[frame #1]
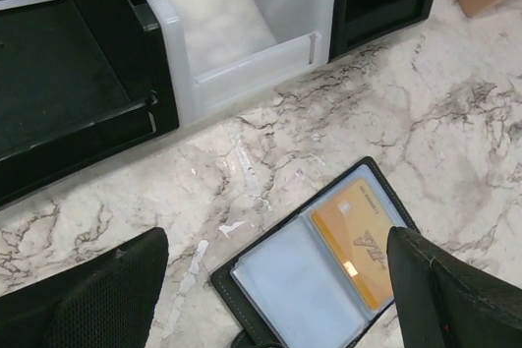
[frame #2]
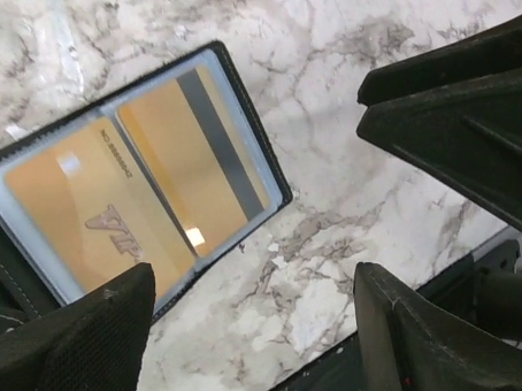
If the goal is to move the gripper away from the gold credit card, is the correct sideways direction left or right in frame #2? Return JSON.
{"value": "right"}
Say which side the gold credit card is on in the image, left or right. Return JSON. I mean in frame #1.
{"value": "right"}
